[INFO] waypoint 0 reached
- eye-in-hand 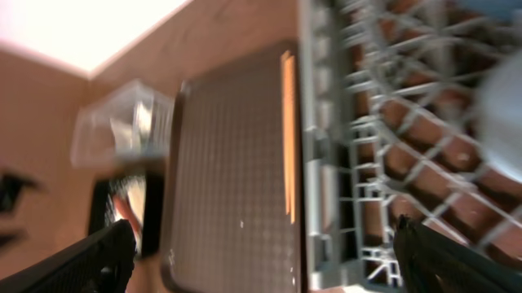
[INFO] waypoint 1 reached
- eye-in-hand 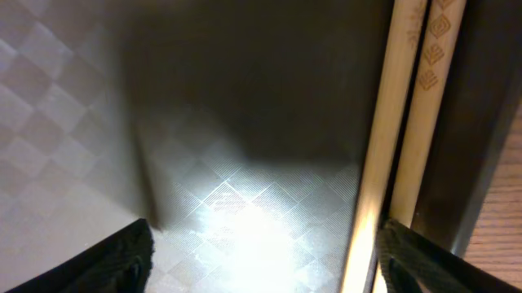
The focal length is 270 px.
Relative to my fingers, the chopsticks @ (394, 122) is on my right.
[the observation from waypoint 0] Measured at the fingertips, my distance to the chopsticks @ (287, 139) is 0.29 m.
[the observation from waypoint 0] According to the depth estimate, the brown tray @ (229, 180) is 0.44 m from the camera.
